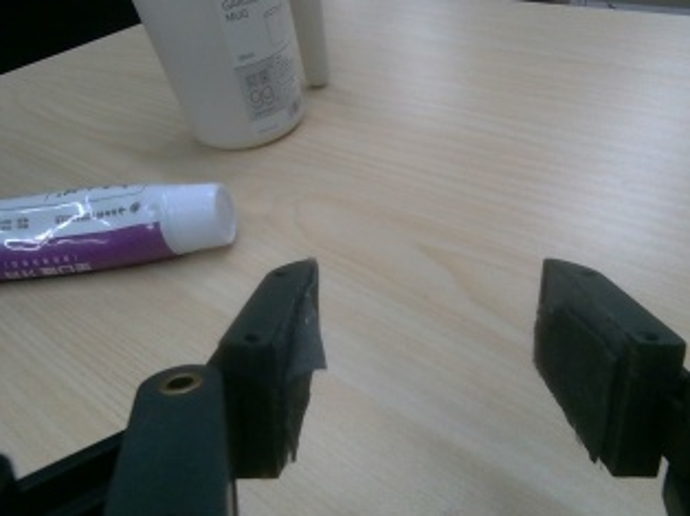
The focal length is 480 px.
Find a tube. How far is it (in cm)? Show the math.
Position in the image: (62, 233)
Edge pixels: (72, 192), (81, 271)
Size in pixels = √((81 − 72)² + (271 − 192)²) = 80 px
Actual size ≈ 3.3 cm
Distance from the camera = focal length × actual size ÷ size in pixels = 480 × 3.3 ÷ 80 = 19.8 cm
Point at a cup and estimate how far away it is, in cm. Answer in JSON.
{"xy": [234, 66], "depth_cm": 23.6}
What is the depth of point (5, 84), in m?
0.381
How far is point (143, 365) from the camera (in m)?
0.167
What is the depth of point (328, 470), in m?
0.134
